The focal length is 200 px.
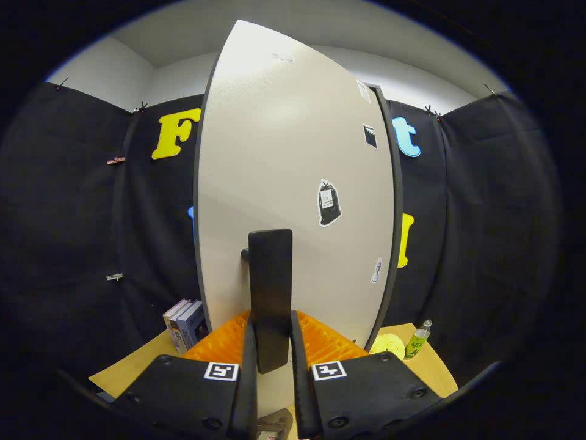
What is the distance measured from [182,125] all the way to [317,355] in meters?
1.046

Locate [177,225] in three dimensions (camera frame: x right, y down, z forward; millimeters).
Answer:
(-508, 22, 778)

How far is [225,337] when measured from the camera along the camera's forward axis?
3.90 inches

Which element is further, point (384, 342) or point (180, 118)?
point (180, 118)

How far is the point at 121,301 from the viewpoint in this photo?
66.7cm

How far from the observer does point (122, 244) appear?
74.7 centimetres

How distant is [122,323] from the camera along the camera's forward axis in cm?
62.5

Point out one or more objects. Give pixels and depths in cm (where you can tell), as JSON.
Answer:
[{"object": "pale cabinet door", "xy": [296, 183]}, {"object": "bottle", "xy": [417, 339], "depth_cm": 44.2}]

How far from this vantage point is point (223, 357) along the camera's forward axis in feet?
0.252

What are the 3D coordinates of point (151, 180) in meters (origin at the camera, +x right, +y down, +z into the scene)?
(-0.663, -0.224, 0.758)

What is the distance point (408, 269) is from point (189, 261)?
1.076 m

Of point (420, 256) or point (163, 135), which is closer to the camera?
point (163, 135)

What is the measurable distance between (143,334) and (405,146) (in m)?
1.822

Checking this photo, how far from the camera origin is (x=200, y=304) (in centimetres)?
53.3

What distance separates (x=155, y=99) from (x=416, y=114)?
1.543 m

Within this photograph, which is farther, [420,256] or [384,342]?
[420,256]

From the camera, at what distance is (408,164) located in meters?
0.857

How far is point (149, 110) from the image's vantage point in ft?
2.417
